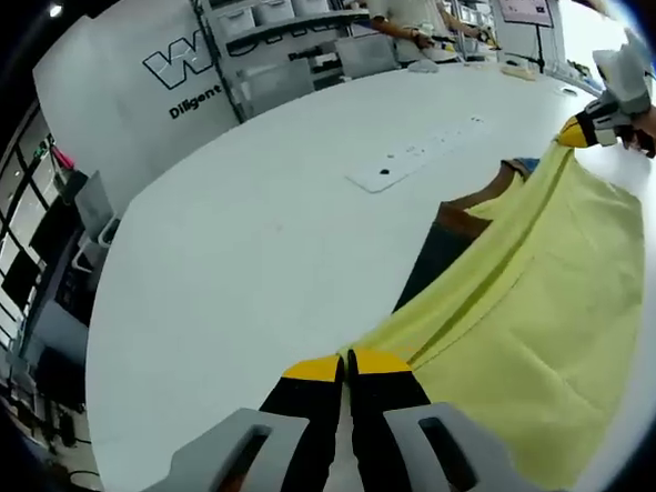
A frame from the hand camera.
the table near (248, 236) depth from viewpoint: 22.5 cm
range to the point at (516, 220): 13.7 cm
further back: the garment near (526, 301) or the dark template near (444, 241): The dark template
